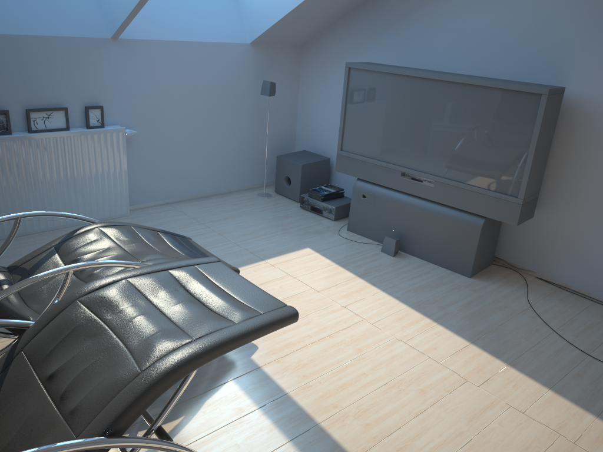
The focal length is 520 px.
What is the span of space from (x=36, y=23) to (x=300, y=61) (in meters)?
2.61

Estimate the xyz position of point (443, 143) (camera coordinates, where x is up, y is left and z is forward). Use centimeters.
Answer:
(63, -108, 397)

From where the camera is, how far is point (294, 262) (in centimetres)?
403

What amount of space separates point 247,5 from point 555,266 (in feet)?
11.8

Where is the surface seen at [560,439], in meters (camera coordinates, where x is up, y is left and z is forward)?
(-1.00, -1.21, 2.44)

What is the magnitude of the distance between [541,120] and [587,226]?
897mm

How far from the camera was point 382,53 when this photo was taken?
15.7 feet

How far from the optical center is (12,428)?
68.5 inches

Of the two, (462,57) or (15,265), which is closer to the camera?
(15,265)

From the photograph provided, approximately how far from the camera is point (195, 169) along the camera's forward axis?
16.9ft

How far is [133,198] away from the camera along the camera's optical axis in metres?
4.81

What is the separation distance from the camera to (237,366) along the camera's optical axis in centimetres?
278

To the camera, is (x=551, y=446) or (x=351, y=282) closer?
(x=551, y=446)

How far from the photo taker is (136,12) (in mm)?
3903

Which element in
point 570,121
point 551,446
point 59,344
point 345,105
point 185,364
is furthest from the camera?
point 345,105

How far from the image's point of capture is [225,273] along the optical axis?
2288 millimetres

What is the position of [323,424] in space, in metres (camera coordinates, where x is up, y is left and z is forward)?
(-0.92, -0.10, 2.43)

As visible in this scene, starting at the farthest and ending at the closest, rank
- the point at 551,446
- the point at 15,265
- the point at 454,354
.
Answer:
the point at 454,354
the point at 15,265
the point at 551,446

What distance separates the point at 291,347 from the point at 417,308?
39.1 inches

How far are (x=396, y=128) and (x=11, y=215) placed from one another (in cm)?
282

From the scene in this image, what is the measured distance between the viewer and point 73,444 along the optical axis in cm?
142

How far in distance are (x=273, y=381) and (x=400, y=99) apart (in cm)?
249

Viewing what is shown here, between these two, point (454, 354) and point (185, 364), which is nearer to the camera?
point (185, 364)
